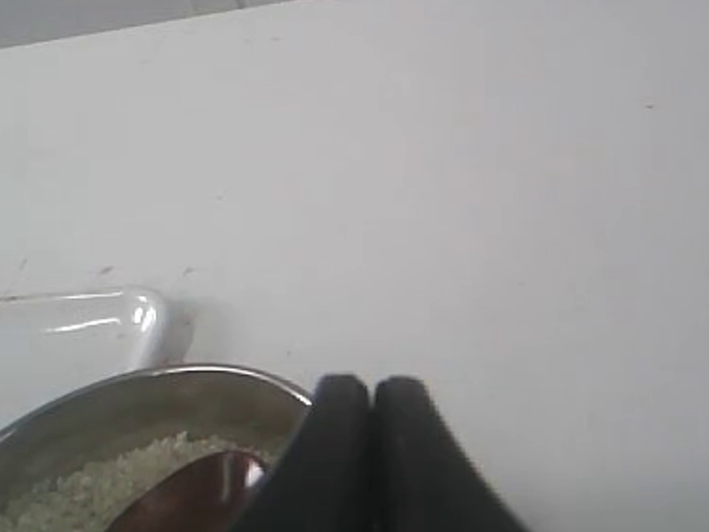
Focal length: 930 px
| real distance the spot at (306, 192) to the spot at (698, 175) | 19.0 centimetres |
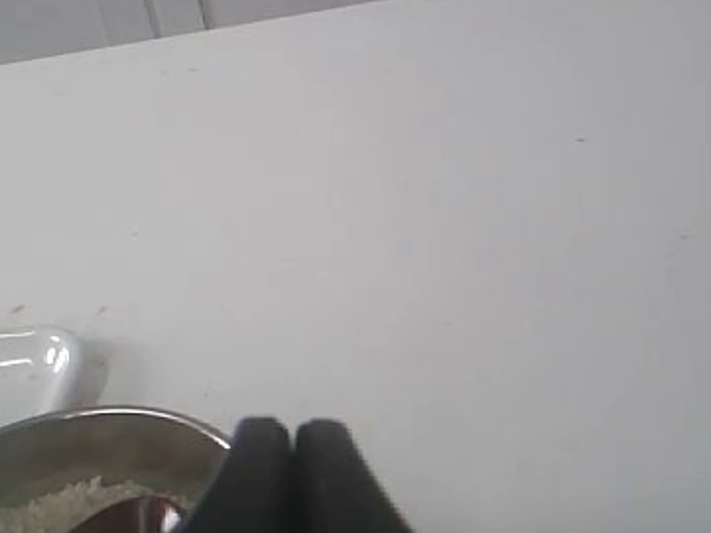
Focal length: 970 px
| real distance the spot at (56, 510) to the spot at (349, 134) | 29.6 centimetres |
